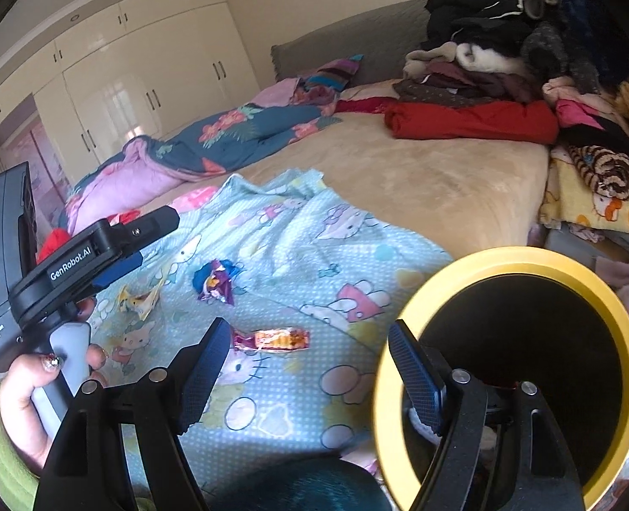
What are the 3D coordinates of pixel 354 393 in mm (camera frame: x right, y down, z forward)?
(37, 125, 210)

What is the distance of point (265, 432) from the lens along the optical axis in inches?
7.45

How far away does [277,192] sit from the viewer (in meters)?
0.511

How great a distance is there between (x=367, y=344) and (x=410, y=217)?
8.30 inches

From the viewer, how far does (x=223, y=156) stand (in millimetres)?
861

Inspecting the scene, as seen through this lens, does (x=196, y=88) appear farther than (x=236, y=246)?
Yes

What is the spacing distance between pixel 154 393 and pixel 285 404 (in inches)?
6.61

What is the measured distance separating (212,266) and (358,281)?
0.176 metres

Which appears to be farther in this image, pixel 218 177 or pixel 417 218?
pixel 218 177

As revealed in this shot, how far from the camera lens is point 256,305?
0.306 m

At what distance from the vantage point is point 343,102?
3.987 feet

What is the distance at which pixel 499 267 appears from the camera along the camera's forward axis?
8.11 inches

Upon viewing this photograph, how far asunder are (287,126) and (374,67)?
0.791m

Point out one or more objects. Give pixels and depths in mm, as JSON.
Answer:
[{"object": "yellow-rimmed bin", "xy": [498, 258], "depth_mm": 207}, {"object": "purple wrapper", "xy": [218, 286], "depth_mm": 307}, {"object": "torn yellow packet", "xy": [140, 301], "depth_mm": 347}]

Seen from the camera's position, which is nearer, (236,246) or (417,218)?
(417,218)

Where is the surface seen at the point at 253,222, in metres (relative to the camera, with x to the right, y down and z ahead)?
(-0.108, -0.059, 0.450)

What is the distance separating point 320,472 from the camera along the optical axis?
0.466ft

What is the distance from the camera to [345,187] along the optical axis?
501 millimetres
